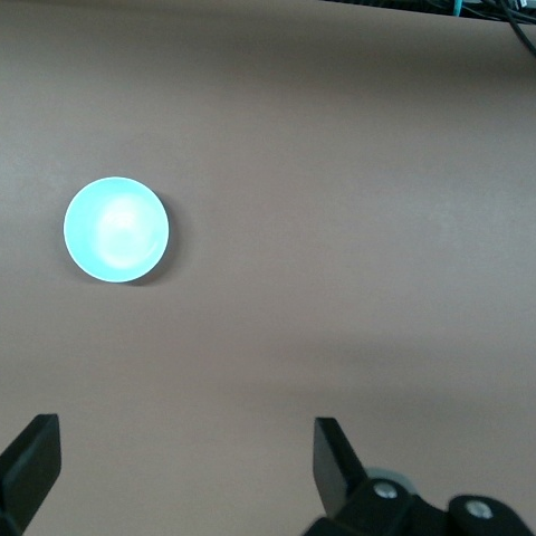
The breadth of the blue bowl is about 12.0 cm.
